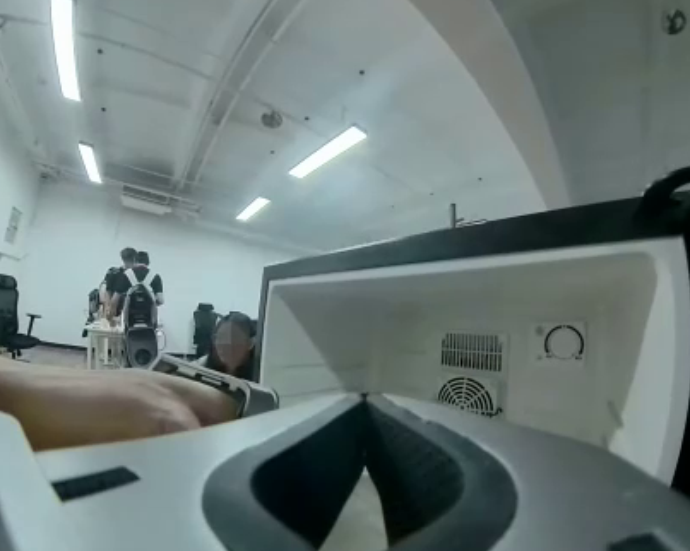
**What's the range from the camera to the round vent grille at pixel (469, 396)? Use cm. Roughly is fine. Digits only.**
30

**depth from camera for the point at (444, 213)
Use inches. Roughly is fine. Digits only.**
202

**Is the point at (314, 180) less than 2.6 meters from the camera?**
no

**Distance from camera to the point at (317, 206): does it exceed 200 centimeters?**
yes

